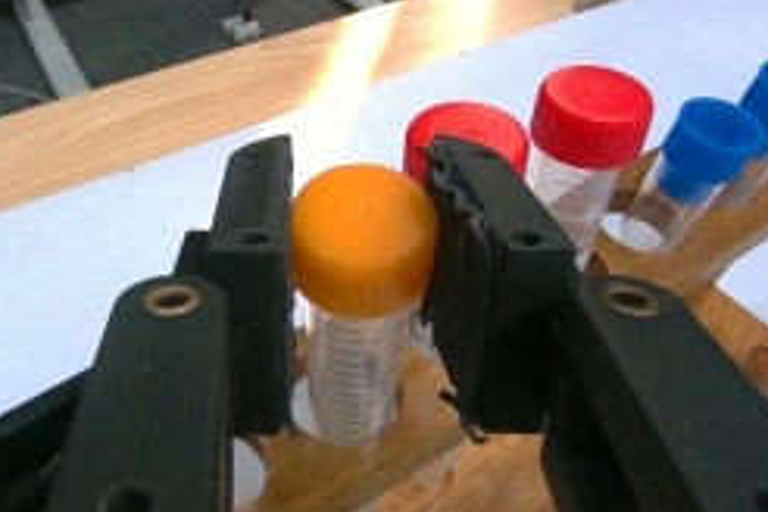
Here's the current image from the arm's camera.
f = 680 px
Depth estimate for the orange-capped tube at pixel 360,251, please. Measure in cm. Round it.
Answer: Approximately 8 cm.
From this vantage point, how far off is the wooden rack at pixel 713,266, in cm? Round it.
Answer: Estimated at 16 cm.
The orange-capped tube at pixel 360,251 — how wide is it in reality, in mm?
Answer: I'd put it at 15 mm.
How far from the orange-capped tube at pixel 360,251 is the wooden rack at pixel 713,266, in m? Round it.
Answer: Best guess: 0.12 m.
